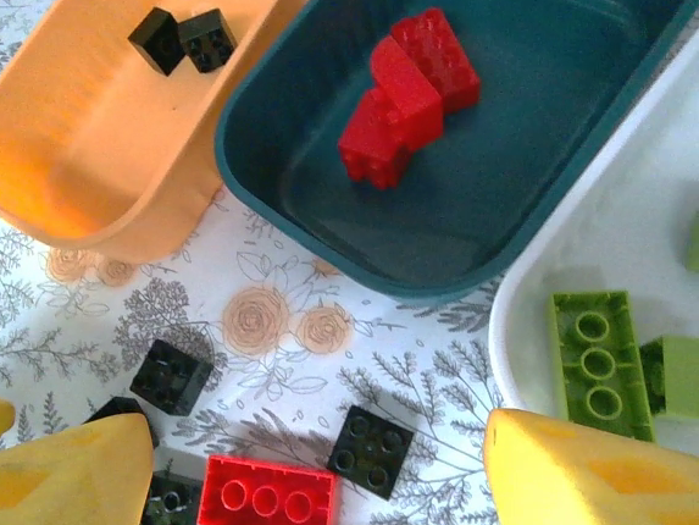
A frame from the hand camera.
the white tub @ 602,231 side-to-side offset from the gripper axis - right: 14.5 cm
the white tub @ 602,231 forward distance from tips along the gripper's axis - 14.9 cm
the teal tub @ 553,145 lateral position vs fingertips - right: 13.3 cm
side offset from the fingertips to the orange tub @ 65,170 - left: 18.2 cm
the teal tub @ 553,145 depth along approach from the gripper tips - 19.1 cm
